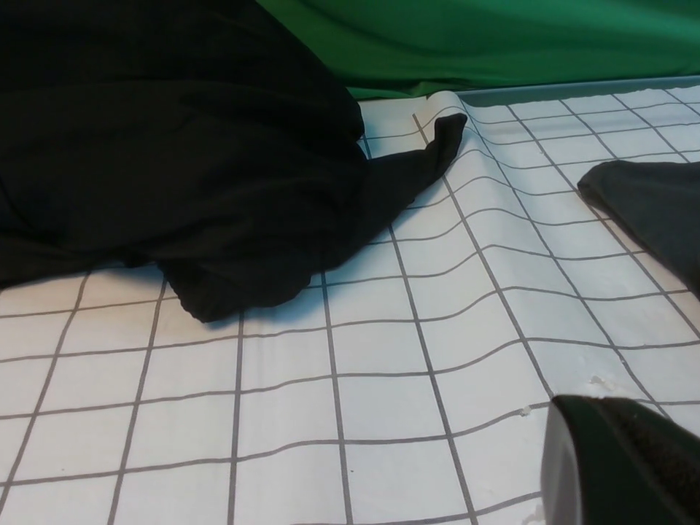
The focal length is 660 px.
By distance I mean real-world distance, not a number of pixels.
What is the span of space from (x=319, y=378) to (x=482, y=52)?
398mm

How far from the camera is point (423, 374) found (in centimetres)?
32.4

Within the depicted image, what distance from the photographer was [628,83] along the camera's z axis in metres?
0.61

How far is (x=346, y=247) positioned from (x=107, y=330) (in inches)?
5.77

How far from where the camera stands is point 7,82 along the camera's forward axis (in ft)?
1.17

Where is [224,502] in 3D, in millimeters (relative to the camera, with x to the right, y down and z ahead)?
(-51, 98, 269)

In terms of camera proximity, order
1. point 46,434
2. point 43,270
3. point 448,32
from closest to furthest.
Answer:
point 46,434 → point 43,270 → point 448,32

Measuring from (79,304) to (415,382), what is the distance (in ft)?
0.61

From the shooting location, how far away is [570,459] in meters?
0.10

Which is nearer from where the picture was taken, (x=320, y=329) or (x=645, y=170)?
(x=320, y=329)

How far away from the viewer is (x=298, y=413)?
307mm

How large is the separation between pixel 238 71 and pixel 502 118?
0.27 meters

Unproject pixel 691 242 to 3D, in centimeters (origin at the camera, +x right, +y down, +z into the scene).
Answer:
(20.1, -1.2, 38.9)

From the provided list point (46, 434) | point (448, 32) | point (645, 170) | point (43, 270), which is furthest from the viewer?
point (448, 32)

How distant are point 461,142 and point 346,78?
6.62 inches

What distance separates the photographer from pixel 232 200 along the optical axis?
306 mm

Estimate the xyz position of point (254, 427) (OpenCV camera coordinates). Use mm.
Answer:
(-44, 76, 301)

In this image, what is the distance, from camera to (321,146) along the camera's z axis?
388mm

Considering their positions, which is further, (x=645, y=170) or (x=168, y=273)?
(x=645, y=170)

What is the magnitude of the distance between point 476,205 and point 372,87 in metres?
0.23

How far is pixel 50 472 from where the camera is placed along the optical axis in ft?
0.92

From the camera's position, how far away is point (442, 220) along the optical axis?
0.44 metres
